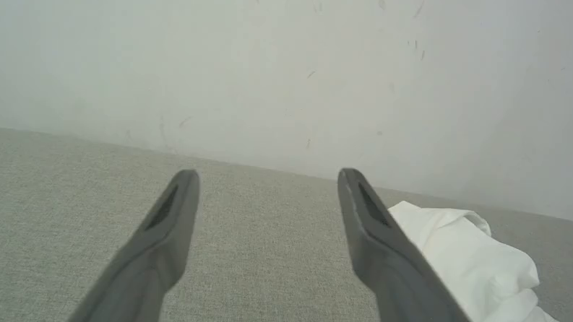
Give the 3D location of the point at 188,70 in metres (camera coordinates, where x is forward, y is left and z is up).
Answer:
(0.576, 0.164, 0.149)

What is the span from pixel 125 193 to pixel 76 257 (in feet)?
0.32

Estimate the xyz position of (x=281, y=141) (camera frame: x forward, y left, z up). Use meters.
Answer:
(0.653, 0.011, 0.036)

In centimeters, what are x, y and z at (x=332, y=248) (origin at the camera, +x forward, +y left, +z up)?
(35.7, -4.4, -8.6)

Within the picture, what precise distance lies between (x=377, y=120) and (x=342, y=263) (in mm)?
366

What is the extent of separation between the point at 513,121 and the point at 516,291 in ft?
1.69

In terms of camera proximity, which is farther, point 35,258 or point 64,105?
point 64,105

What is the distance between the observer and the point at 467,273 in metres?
0.28

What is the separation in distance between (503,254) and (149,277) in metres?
0.29

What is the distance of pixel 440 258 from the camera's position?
309 mm

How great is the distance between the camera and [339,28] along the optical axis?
0.56 meters

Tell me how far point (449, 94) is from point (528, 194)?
1.034ft

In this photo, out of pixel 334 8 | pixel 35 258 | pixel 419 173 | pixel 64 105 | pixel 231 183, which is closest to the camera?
pixel 35 258

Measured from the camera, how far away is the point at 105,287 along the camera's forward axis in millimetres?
68

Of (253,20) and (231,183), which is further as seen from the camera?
(253,20)

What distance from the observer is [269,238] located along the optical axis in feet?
1.15

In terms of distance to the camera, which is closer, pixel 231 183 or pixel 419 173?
pixel 231 183

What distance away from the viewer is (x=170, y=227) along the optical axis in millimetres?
83

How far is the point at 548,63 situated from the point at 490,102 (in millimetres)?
117

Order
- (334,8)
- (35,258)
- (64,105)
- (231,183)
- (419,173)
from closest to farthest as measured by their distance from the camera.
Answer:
(35,258), (231,183), (334,8), (64,105), (419,173)

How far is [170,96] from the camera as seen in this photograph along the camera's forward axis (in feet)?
1.96

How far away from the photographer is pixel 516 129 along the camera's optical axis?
675 mm

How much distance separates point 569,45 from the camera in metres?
0.60
